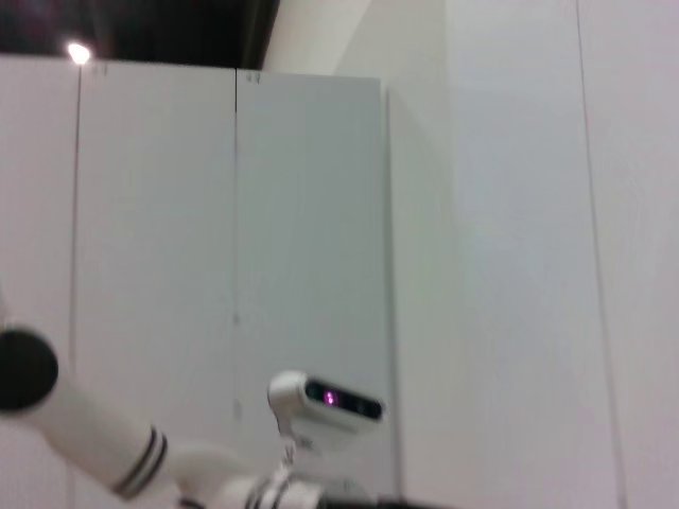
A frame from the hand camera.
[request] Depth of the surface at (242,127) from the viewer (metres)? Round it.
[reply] Its depth is about 1.50 m.
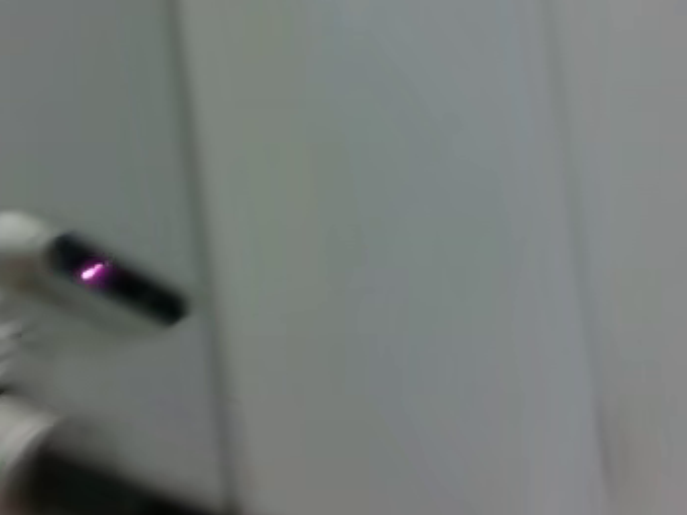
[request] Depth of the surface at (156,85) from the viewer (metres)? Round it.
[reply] Its depth is about 1.44 m.
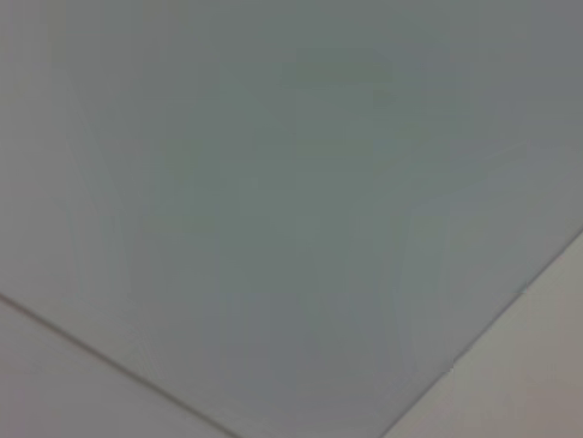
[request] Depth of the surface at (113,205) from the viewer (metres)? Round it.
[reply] Its depth is about 0.46 m.
